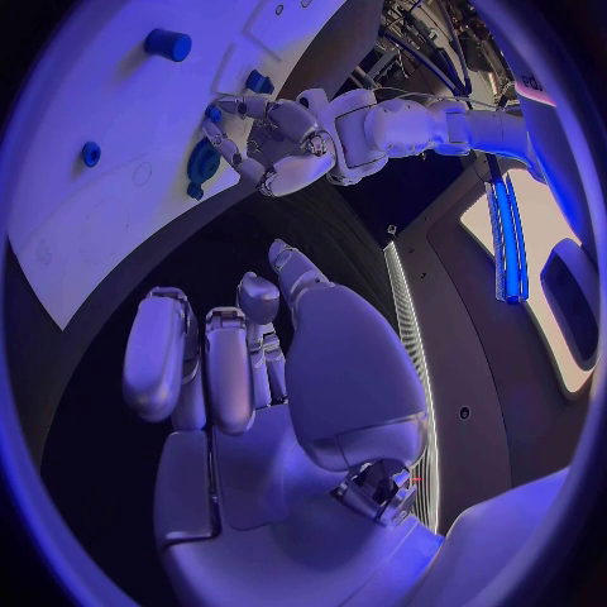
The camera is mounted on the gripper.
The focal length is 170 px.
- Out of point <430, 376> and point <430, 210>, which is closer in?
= point <430, 376>
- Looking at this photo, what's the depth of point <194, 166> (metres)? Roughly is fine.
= 0.2
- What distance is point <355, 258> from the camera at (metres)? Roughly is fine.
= 1.8
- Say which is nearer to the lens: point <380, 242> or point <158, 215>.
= point <158, 215>
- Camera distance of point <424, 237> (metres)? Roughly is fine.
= 2.1
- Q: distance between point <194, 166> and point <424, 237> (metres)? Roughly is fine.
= 2.8
